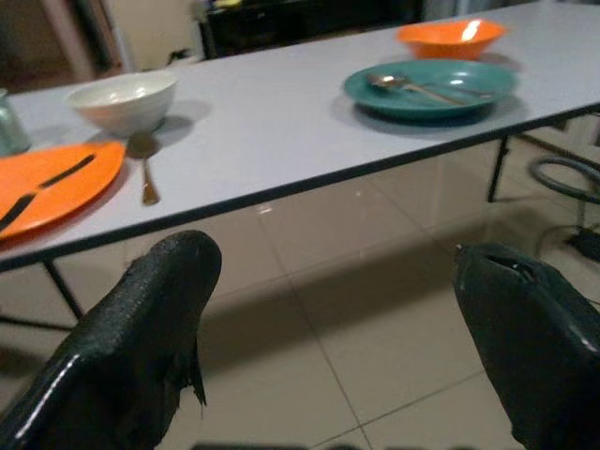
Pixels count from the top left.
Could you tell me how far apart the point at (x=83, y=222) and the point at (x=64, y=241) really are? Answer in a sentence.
The point at (x=83, y=222) and the point at (x=64, y=241) sit about 3.0 cm from each other.
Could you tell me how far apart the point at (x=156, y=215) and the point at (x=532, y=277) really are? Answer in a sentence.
The point at (x=156, y=215) and the point at (x=532, y=277) sit about 36.2 cm from each other.
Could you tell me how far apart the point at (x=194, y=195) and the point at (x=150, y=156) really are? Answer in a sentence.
The point at (x=194, y=195) and the point at (x=150, y=156) sit about 13.0 cm from each other.
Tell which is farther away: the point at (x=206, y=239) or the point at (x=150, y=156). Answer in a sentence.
Of the pair the point at (x=206, y=239) and the point at (x=150, y=156), the one farther out is the point at (x=150, y=156).
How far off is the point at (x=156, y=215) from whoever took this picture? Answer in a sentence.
As far as I can tell, the point at (x=156, y=215) is 37.9 cm from the camera.
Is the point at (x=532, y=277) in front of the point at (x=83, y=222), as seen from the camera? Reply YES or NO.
YES
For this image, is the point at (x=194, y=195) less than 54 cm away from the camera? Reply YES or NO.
YES
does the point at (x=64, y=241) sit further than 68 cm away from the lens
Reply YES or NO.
NO
